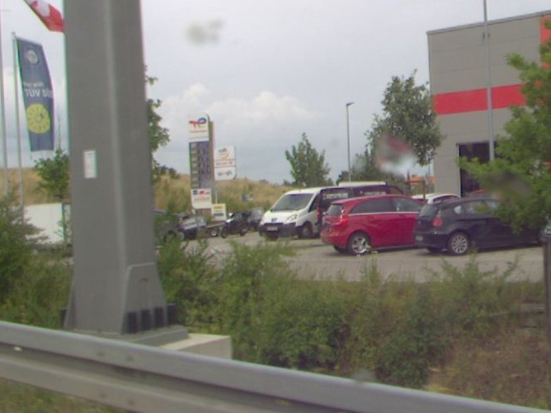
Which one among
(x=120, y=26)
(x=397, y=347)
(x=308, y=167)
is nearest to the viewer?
(x=120, y=26)

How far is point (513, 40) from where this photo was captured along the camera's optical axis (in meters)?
36.9

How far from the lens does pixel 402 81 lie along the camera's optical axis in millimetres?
26105

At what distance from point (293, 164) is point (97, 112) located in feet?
159

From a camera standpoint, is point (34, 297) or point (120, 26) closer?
point (120, 26)

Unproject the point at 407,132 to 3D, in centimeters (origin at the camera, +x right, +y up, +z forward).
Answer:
(422, 228, 2563)

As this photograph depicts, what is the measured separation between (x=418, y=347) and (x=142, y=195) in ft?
23.8

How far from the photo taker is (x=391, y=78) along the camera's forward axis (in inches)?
1029

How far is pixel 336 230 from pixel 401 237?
188 centimetres

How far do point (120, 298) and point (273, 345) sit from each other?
792 cm

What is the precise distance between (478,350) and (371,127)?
14.9 metres

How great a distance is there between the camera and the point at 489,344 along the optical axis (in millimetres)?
12987

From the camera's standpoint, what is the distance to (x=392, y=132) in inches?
1014

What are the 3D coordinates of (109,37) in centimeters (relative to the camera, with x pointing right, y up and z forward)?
(-125, 125, 647)

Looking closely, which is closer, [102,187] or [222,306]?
[102,187]

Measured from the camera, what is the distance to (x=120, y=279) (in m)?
6.49

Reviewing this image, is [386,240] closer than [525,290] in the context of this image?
No

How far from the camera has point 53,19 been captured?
23479mm

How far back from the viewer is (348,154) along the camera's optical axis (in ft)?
184

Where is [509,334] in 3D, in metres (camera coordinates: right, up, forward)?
(3.87, -2.04, 13.04)

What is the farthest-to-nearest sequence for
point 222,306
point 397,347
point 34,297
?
point 34,297, point 222,306, point 397,347

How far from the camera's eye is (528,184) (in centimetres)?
1088

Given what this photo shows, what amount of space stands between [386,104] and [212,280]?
447 inches
